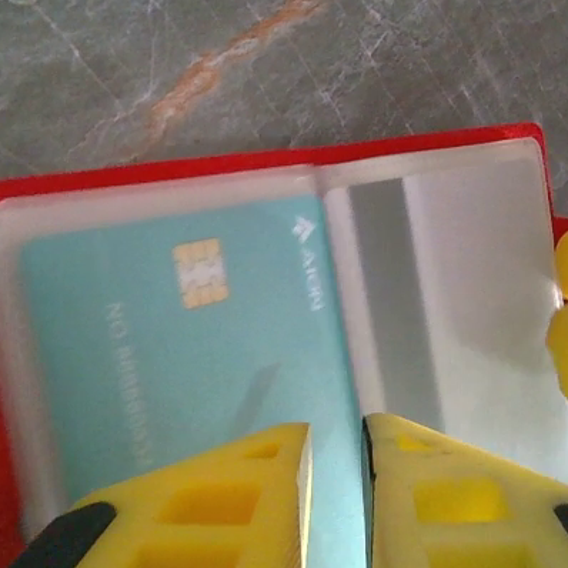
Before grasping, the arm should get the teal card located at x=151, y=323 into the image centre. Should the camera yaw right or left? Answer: Left.
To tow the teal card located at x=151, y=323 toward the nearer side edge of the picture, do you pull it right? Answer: No.
